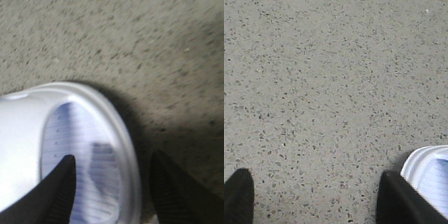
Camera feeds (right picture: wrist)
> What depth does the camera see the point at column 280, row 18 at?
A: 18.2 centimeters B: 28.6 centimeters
B
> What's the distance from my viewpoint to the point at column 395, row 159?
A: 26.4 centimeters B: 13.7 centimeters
A
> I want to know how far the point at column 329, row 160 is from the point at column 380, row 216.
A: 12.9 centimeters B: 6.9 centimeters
A
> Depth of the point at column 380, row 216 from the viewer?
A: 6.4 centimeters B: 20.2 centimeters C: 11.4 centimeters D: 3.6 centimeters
C
